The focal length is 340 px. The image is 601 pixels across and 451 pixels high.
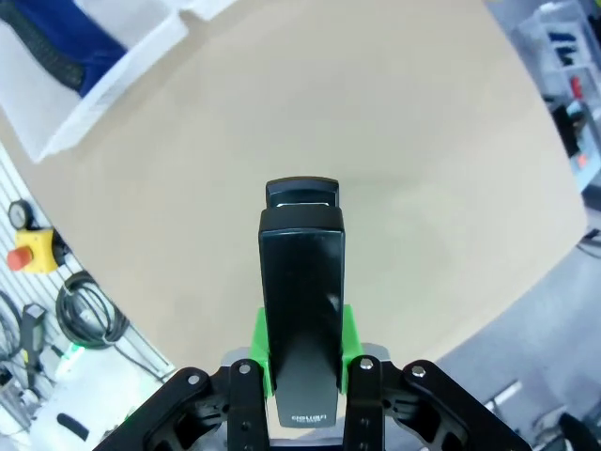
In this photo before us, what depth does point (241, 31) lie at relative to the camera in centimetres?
31.2

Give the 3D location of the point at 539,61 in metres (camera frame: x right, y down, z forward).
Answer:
(1.048, -0.750, 1.103)

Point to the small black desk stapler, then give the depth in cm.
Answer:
(300,282), 10.5 cm

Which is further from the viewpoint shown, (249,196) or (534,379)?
(534,379)

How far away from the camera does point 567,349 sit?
1548mm

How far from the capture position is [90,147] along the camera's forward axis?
0.340m

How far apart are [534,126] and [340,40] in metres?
0.260

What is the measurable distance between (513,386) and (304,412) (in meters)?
2.097

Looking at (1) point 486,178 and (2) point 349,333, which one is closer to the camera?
(2) point 349,333

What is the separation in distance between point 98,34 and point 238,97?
0.187m

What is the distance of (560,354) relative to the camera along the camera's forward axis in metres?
1.553

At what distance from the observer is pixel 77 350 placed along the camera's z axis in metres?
0.516

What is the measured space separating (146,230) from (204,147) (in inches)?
4.64

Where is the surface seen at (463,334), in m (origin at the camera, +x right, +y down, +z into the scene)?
(0.220, 0.140, 0.414)

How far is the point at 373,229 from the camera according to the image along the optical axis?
0.372m

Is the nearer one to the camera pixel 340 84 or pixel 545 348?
pixel 340 84

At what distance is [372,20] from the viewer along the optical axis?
31.0 cm

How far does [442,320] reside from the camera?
0.407 metres
